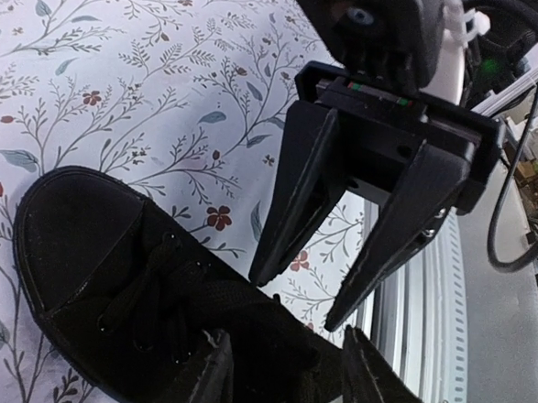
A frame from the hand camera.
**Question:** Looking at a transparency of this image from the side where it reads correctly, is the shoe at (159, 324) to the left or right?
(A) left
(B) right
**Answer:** (A) left

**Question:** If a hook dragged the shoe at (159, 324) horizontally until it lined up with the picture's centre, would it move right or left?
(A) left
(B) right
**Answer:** (B) right

